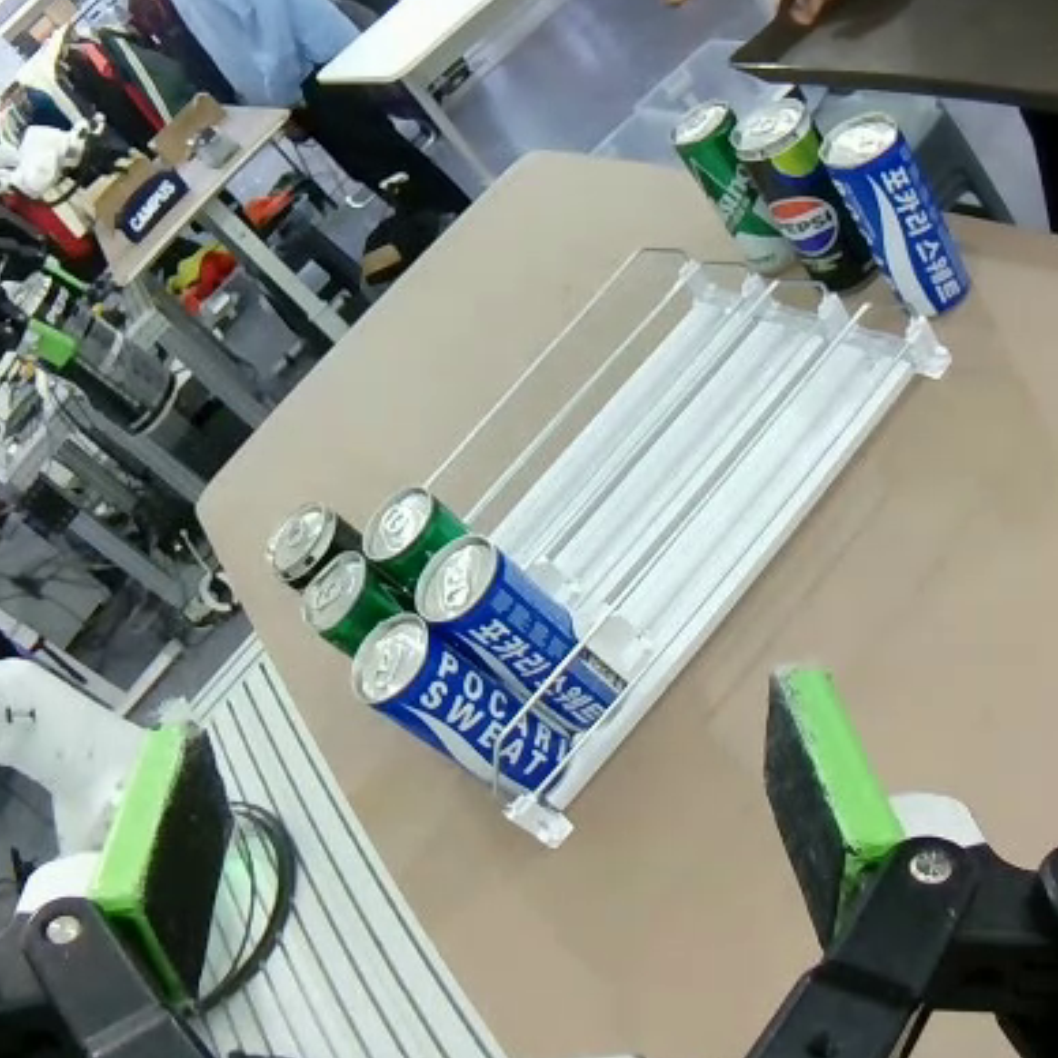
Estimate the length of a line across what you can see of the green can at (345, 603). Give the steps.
Real span ≈ 4.7 cm
Edge pixels: (317, 630), (377, 575)
Apparent span = sqrt((377 - 317)^2 + (630 - 575)^2) = 81 px
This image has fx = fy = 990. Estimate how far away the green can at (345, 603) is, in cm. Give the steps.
Distance from the camera = focal length * real span / apparent span = 990 * 4.7 / 81 = 57.4 cm
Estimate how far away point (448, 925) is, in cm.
53.8
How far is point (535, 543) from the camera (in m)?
0.70
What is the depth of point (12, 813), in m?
2.74
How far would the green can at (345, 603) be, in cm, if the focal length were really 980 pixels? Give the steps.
Distance from the camera = focal length * real span / apparent span = 980 * 4.7 / 81 = 56.9 cm
